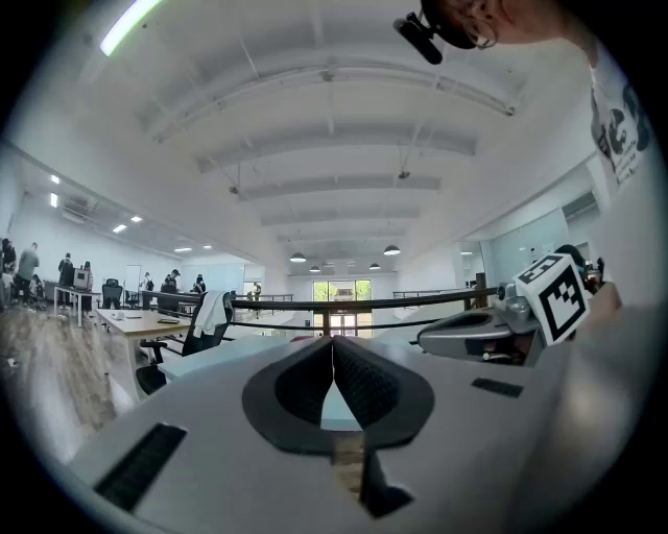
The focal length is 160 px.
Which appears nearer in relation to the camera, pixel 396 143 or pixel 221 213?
pixel 396 143

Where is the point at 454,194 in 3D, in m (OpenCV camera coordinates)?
(3.131, -1.745, 3.225)

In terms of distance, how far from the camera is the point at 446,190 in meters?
3.50

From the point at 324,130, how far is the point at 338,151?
0.63m

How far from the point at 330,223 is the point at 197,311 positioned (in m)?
4.83

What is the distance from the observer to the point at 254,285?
17.916 feet

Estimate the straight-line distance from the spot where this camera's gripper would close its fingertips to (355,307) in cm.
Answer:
129.4

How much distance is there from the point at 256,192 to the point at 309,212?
1.78 m

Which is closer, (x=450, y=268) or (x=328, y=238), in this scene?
(x=450, y=268)

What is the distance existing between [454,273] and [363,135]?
411.1 centimetres

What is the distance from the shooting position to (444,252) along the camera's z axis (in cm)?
413.7

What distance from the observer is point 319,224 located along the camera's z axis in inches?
217.01

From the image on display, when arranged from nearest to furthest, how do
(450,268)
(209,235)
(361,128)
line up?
(361,128) → (209,235) → (450,268)

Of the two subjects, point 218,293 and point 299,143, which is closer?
point 218,293

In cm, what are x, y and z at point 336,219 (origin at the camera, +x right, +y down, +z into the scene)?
(15.3, -143.2, 509.3)

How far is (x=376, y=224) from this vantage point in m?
5.50

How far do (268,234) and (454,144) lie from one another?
20.356ft

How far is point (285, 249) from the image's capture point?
6688 millimetres

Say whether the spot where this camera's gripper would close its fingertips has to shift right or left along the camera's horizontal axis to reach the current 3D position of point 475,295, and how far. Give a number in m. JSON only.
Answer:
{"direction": "right", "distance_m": 1.477}

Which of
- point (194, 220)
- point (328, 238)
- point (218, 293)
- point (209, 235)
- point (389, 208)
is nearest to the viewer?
point (218, 293)

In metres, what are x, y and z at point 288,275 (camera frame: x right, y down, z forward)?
(-1.928, 0.592, 6.814)

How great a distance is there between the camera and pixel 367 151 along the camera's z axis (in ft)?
9.30

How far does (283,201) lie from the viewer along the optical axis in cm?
443.6

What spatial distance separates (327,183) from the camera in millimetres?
3879

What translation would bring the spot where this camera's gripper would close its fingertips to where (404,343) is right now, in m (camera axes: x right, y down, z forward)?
(0.460, 0.472, 0.786)

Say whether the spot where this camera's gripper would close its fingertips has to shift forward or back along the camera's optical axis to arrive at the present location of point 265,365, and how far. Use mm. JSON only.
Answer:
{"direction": "back", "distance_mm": 47}

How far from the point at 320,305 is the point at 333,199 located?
382.1 cm
